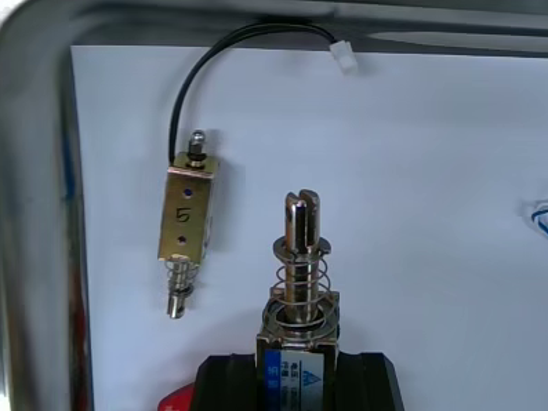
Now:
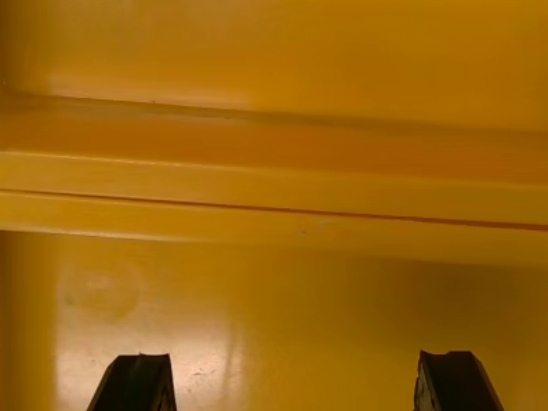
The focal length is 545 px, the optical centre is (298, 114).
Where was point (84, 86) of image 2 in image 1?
out of view
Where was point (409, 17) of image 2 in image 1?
out of view
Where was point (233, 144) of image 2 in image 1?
out of view
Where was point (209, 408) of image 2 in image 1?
out of view
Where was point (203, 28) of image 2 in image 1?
out of view
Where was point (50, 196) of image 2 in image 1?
out of view
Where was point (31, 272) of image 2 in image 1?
out of view
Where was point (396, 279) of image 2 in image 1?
out of view
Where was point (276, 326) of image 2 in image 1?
out of view
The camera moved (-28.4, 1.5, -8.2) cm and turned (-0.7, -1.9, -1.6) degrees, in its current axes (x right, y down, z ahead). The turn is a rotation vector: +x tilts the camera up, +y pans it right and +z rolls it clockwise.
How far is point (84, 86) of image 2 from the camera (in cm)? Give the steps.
Same point in image 1: out of view, so can't triangulate
Depth: about 24.6 cm
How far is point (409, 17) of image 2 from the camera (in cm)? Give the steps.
Same point in image 1: out of view, so can't triangulate
Depth: about 24.2 cm
